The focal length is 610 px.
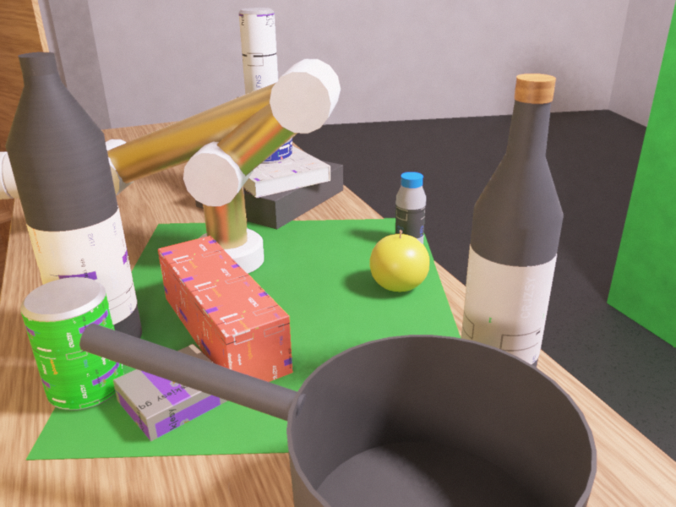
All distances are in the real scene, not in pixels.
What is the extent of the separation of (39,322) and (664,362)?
1673 millimetres

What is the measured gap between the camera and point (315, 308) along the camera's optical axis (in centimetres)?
74.3

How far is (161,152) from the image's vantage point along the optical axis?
0.813m

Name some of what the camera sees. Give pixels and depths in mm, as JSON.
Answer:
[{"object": "bottle", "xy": [515, 233], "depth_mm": 506}, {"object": "box", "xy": [162, 400], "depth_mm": 557}, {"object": "can", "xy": [58, 341], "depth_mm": 544}]

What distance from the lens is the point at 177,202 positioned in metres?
1.049

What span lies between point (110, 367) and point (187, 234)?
372 mm

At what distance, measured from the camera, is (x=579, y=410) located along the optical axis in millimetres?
413

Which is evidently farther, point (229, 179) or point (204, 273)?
point (229, 179)

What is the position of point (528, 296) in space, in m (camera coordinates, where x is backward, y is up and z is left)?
(-0.534, -0.038, -0.167)

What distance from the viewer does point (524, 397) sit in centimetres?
46.8

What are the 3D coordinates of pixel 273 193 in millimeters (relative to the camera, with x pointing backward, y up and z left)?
(-945, 93, 101)

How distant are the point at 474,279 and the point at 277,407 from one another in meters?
0.226

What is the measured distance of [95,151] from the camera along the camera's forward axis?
57.5 centimetres

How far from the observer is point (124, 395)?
56.7 centimetres

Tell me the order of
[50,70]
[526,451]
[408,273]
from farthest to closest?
[408,273], [50,70], [526,451]

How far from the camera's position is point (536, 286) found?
1.742 ft

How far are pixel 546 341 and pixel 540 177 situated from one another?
140.5 centimetres

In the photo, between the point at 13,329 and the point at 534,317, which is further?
the point at 13,329
